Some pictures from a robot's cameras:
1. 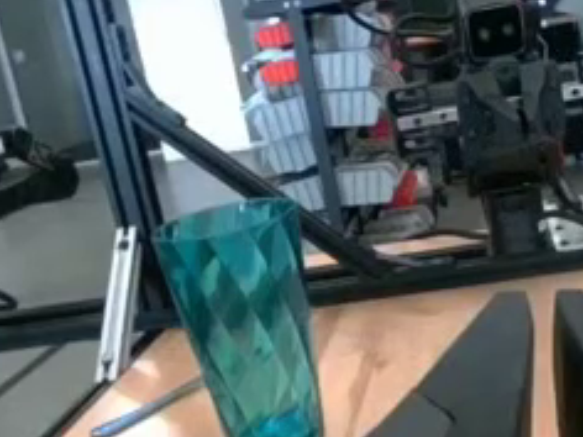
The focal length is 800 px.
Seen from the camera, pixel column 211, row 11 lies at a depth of 165.0 inches.
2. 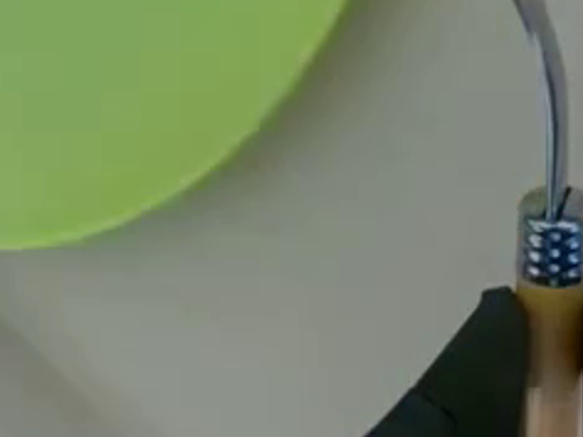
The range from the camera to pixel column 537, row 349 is 3.7 inches.
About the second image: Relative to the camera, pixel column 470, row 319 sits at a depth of 3.6 inches.
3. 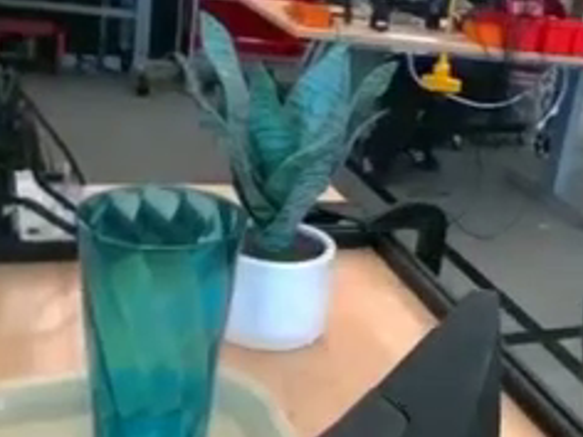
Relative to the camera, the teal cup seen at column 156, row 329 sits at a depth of 17.3 inches.
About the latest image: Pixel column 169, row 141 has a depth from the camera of 143.3 inches.
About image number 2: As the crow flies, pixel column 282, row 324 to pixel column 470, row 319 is 4.1 inches.
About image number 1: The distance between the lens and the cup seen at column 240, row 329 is 18.7 inches.
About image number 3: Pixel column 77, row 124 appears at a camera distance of 146.9 inches.
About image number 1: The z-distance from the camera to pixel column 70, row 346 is 30.6 inches.
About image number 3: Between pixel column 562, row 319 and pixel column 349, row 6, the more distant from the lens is pixel column 349, row 6.
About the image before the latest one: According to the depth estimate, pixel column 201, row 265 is 7.9 inches from the camera.
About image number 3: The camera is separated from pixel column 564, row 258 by 115.1 inches.
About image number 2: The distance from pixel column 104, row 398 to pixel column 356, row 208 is 3.6 inches.
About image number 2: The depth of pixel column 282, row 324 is 7.6 inches.
